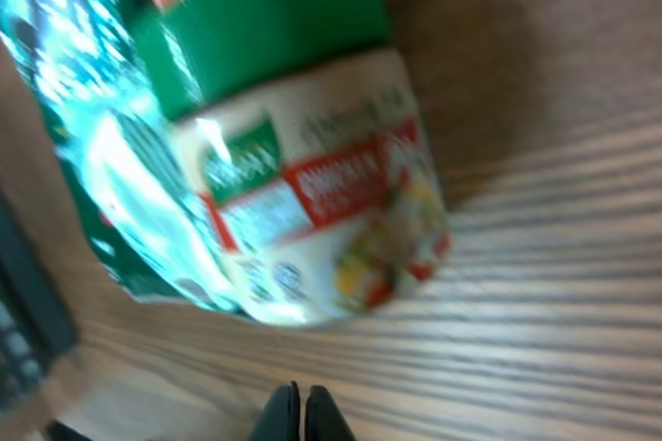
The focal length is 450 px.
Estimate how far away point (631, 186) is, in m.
0.113
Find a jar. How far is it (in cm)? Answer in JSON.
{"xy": [298, 138], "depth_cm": 9.7}
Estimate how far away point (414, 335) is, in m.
0.181
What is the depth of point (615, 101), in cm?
10.8
